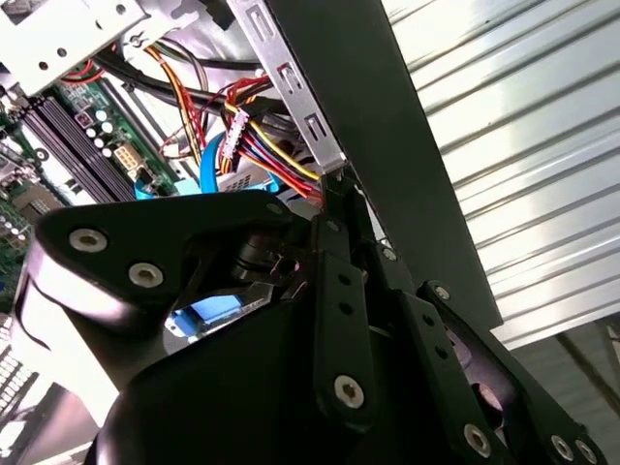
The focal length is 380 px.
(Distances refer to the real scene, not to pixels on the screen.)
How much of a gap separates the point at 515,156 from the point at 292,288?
32.9 cm

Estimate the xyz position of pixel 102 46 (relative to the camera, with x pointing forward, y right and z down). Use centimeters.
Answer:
(14.8, -8.1, -7.2)

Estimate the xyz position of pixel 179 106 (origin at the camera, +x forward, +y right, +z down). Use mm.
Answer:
(243, -82, -79)

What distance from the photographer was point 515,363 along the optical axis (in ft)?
0.33

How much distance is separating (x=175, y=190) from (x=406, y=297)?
11.28 inches

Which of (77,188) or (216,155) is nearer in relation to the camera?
(216,155)

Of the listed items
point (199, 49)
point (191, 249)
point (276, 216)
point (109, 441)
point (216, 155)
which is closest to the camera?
point (109, 441)

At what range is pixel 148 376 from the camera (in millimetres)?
60

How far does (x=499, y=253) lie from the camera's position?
40.7 cm

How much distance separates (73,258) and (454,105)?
12.88 inches

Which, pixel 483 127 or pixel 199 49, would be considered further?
pixel 483 127

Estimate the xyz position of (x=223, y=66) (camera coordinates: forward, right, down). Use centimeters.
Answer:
(29.7, -6.6, -12.8)

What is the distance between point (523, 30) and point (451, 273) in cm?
22.5

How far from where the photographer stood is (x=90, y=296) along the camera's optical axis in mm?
66

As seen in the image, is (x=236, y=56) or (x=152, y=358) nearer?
(x=152, y=358)

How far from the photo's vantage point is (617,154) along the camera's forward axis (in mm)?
352

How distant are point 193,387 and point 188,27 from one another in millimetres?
295

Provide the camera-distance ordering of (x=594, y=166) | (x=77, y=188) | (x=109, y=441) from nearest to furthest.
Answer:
1. (x=109, y=441)
2. (x=77, y=188)
3. (x=594, y=166)

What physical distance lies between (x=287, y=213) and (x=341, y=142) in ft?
0.19

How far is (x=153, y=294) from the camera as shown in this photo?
0.07m

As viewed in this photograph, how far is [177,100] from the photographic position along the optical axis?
0.24m

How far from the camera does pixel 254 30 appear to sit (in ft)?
0.46

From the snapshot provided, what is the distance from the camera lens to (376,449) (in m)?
0.07
